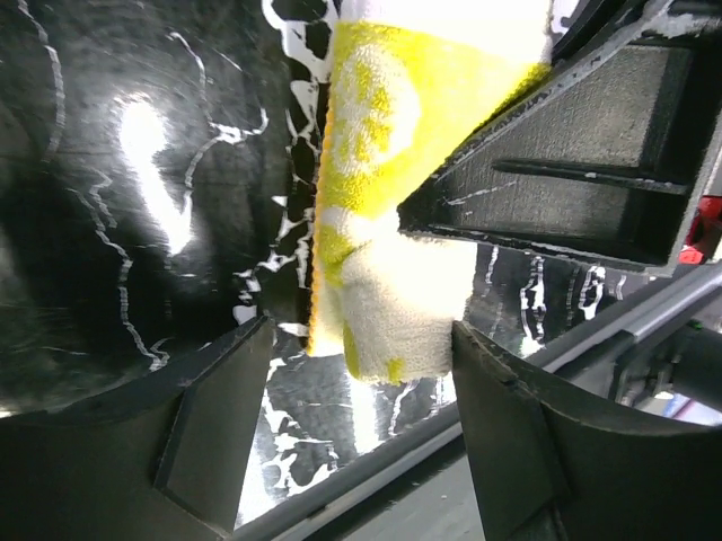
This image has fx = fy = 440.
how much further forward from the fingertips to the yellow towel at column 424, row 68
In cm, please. 2.6cm
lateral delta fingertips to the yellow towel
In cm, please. 1.7cm to the right
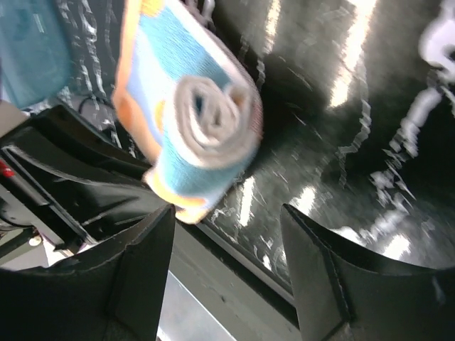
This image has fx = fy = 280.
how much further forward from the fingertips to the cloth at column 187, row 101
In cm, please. 3.7cm
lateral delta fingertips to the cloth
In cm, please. 2.0cm to the left
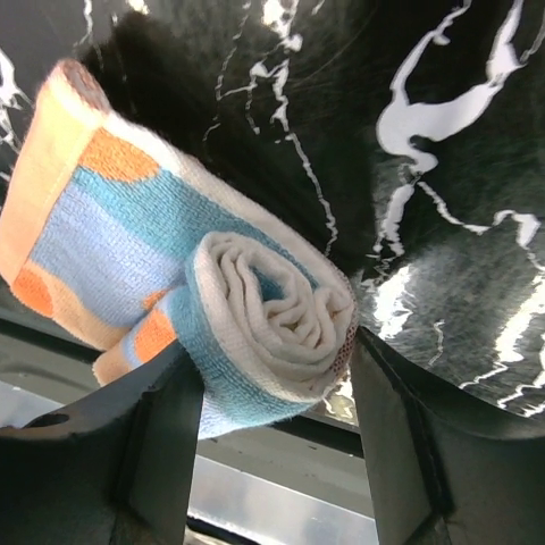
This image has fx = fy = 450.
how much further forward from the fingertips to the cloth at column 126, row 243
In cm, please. 1.6cm
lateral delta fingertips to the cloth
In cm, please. 4.7cm to the left
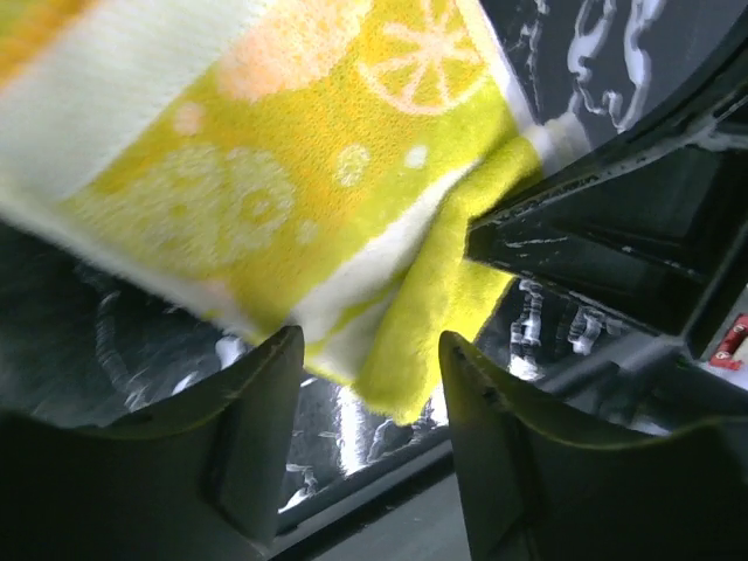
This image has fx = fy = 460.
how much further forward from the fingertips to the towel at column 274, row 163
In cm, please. 1.9cm
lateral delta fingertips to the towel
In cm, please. 2.5cm to the left
